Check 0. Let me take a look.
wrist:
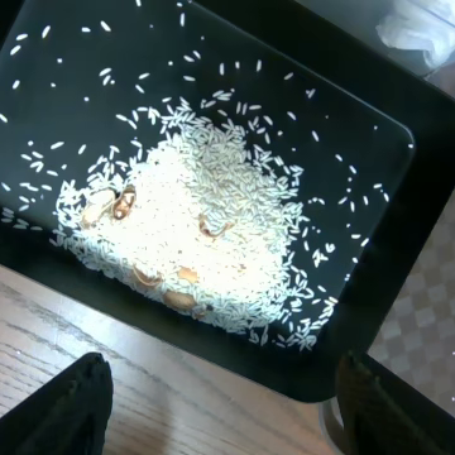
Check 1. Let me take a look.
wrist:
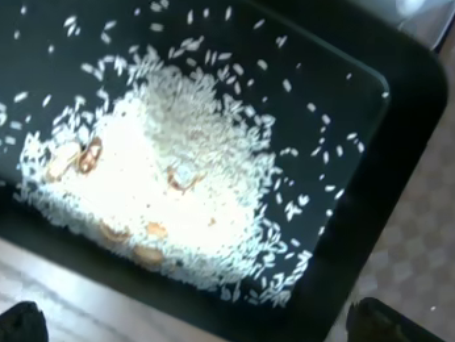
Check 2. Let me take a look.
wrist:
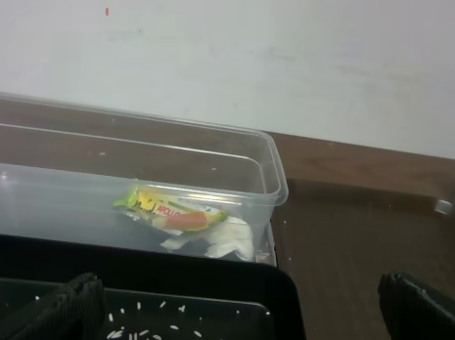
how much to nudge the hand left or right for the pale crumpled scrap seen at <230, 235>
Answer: Left 0.8 cm.
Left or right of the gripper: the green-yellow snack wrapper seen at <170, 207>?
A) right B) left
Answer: B
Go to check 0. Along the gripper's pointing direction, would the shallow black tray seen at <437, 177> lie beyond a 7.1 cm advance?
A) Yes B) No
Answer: A
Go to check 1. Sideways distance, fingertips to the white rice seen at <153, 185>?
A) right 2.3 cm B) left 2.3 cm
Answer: B
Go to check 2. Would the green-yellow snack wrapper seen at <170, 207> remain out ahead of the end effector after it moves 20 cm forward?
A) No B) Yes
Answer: A
